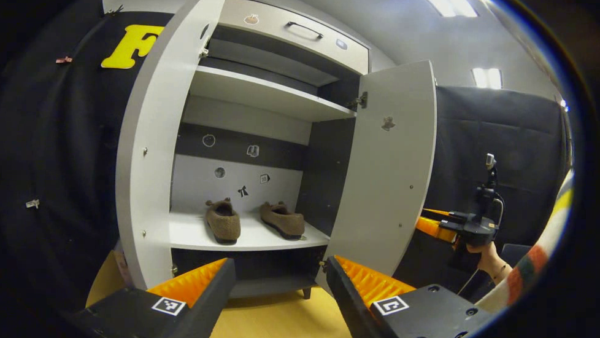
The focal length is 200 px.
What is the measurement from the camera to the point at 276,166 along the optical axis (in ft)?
2.478

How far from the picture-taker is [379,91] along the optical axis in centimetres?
51.2

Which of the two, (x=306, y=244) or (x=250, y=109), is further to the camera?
(x=250, y=109)

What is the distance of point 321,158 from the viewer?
2.348ft

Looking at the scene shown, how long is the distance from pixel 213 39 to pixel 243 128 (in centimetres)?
38.3

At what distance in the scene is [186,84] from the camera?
1.023 ft

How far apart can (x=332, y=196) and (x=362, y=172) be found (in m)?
0.143

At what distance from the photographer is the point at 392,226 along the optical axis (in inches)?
15.84

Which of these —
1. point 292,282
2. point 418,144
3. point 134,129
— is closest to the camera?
point 134,129

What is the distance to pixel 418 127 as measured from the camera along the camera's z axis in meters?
0.392

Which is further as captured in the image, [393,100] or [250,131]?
[250,131]

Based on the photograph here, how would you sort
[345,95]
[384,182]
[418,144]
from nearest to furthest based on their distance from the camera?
[418,144] < [384,182] < [345,95]

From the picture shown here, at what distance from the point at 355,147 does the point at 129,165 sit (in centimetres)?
55.3

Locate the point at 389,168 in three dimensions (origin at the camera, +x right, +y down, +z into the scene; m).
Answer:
(0.223, -0.001, 0.450)

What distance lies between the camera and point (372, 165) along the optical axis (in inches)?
19.67

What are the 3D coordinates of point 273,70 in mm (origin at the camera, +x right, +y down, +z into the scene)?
(-94, -440, 678)

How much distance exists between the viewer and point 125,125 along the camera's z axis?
0.110 meters

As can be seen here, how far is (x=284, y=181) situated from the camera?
0.778m

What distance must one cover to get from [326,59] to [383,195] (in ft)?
1.625

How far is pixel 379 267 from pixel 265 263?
0.421m

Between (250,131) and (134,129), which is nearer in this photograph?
(134,129)

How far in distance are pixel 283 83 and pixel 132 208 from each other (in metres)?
0.754

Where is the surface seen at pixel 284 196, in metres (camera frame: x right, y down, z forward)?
(-0.060, 0.126, 0.788)
